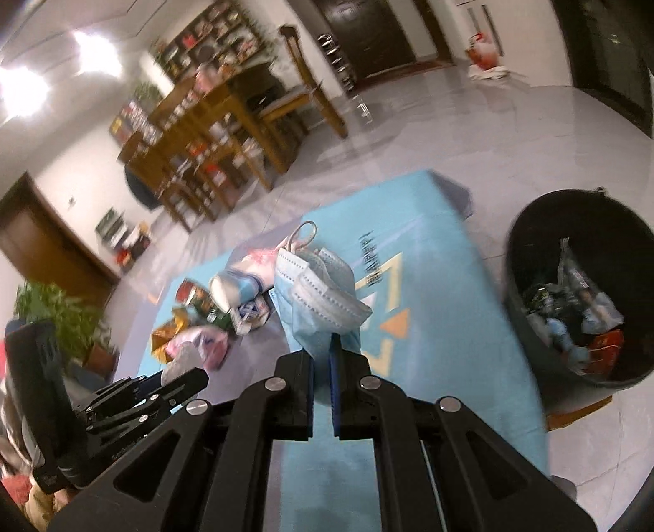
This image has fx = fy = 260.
Let me know the depth of the black trash bin at x=532, y=306. In cm, please. Answer: The black trash bin at x=532, y=306 sits about 26.5 centimetres away.
Taking the blue face mask at x=319, y=289 as the reference, how far behind it is the spot at x=193, y=385 in depth in cm? Answer: Around 5.7 centimetres, I think.
How much distance separates the camera from the spot at x=210, y=109 in cm? Answer: Depth: 116.1 centimetres.
dist the black trash bin at x=532, y=306 to the spot at x=224, y=63 in cm? Answer: Estimated: 217.2 centimetres.
